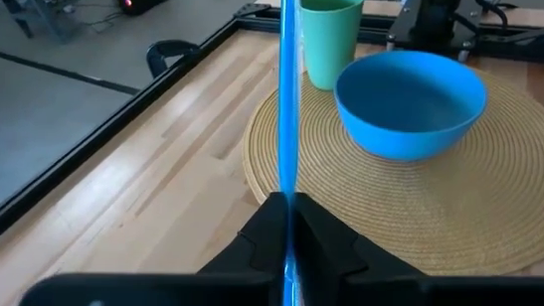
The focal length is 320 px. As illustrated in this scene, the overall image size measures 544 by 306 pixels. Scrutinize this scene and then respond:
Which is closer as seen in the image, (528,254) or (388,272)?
(388,272)

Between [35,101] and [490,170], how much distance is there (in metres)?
2.901

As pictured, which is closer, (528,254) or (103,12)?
(528,254)

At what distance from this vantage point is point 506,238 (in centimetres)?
29.0

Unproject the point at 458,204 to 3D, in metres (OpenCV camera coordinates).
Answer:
(0.184, 0.051, 0.320)

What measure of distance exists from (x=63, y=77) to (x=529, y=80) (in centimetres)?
304.1

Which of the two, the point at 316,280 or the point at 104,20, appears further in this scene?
the point at 104,20

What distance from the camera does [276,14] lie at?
683 millimetres

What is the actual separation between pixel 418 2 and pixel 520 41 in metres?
0.187

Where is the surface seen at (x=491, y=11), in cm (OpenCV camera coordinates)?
(37.3, -24.0, 55.4)

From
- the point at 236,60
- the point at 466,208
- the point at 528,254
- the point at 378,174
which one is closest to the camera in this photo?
the point at 528,254

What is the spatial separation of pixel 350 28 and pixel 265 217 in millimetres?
378

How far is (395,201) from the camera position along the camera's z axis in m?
0.332

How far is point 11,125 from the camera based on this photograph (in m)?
2.181

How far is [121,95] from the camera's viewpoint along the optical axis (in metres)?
2.280

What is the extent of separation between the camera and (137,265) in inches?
12.46

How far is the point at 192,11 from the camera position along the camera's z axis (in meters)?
3.235

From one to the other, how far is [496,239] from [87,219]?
1.389 feet

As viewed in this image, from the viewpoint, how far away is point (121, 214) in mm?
366

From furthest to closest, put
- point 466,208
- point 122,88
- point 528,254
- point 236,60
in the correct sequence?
point 122,88, point 236,60, point 466,208, point 528,254

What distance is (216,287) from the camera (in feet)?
0.112

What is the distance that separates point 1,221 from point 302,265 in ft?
1.408

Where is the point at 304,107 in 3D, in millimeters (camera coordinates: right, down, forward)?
(46, -64, 459)
